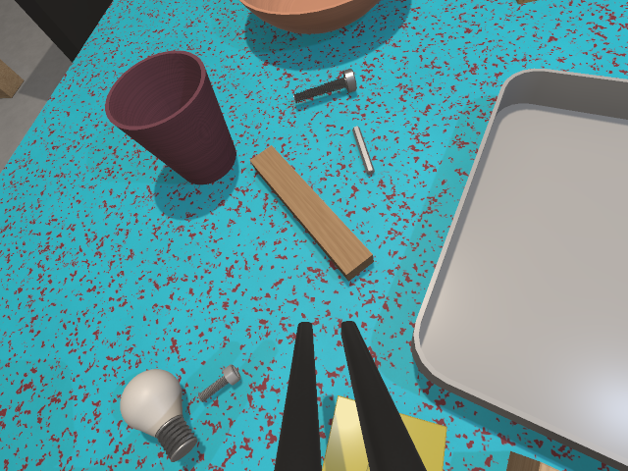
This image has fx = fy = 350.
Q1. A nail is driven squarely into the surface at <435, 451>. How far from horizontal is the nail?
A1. About 90 degrees

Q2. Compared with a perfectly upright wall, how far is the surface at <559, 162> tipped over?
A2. About 90 degrees

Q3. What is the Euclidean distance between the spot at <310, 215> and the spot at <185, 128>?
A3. About 104 mm

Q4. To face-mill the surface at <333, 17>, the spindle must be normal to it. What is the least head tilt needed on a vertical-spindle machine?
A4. About 60 degrees

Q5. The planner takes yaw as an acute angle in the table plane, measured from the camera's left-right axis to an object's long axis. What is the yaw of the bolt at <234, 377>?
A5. About 35 degrees

